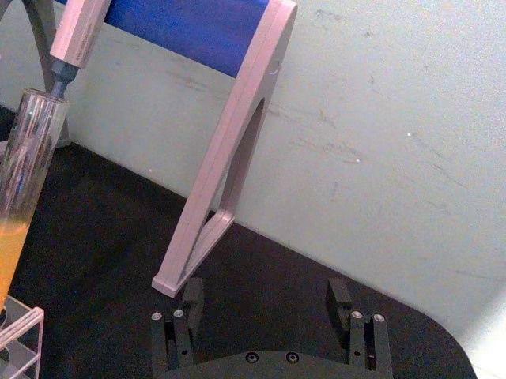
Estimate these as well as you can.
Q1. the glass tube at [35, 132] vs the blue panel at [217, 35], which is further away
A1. blue panel

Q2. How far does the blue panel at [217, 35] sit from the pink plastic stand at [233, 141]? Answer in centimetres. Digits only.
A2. 8.9

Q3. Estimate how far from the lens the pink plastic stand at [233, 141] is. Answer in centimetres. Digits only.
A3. 26.2

